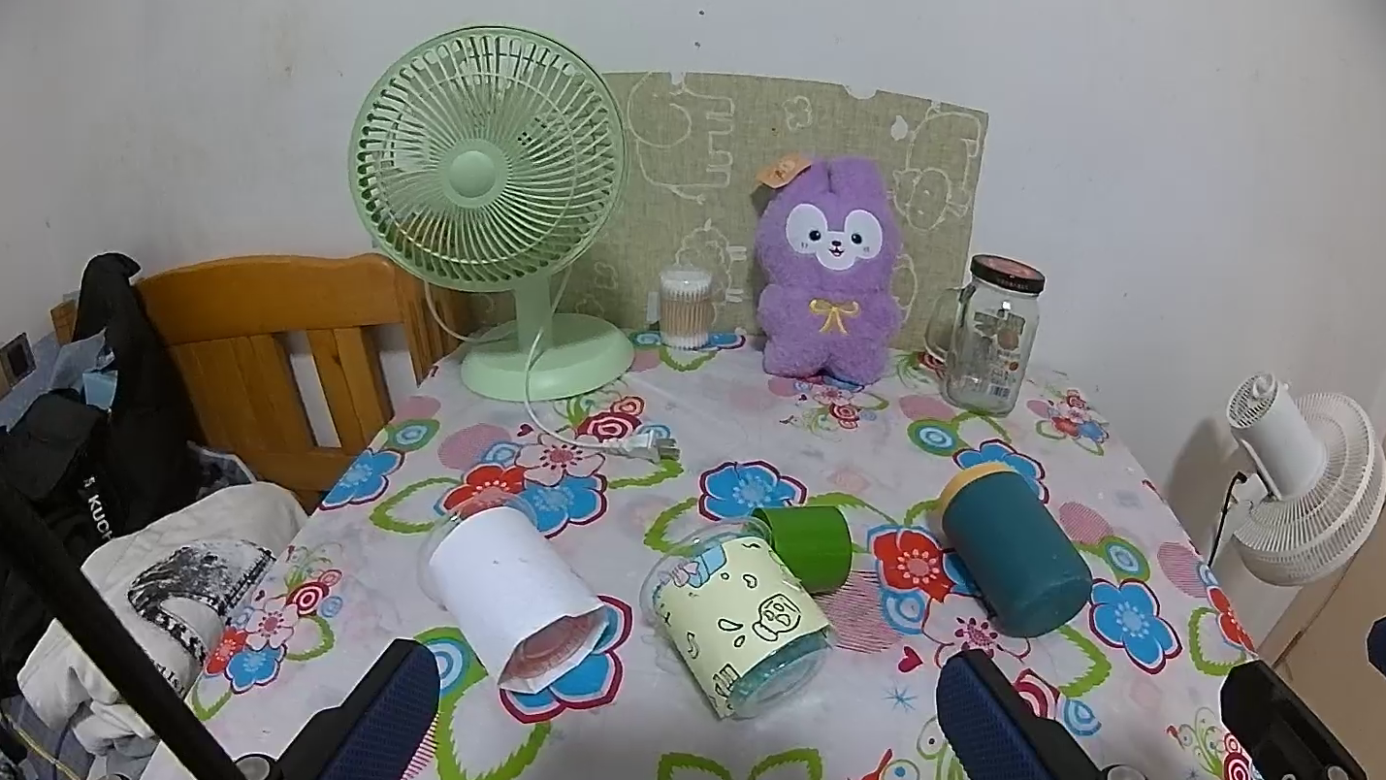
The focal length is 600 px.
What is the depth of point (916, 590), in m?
0.34
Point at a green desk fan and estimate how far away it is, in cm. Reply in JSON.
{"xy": [487, 149], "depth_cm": 35.8}
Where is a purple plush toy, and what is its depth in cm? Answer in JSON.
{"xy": [826, 245], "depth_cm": 51.1}
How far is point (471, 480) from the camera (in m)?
0.43
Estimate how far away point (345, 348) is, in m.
0.66
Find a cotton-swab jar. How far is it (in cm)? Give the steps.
Pixel: (687, 311)
Edges: (687, 267), (687, 348)
Apparent size = 348 - 267 = 81 px
Actual size ≈ 8.6 cm
Distance = focal length · actual size / apparent size = 600 · 8.6 / 81 = 63.7 cm
